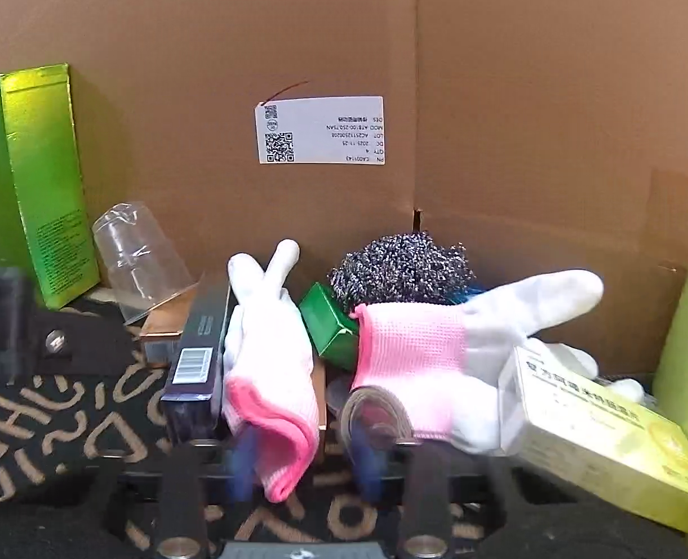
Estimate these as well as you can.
> What's the distance between the spot at (183, 499) and the tape roll at pixel (372, 412) (centimetres)? It may not be in the frame, in which case answer "none".
9.1 centimetres
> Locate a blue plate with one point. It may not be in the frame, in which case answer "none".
none
> Find a small green box. Give the pixel, then the depth in centimetres. It may not be in the frame, in which case answer "none".
(328, 324), 21.5 centimetres
> Locate the steel scourer with one point. It may not be in the frame, in which case answer "none".
(400, 270)
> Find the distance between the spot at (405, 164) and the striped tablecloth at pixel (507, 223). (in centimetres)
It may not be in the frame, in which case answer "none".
none
> distance from camera to the yellow medicine box (centimetres)? It may not be in the frame, in which case answer "none".
13.0 centimetres
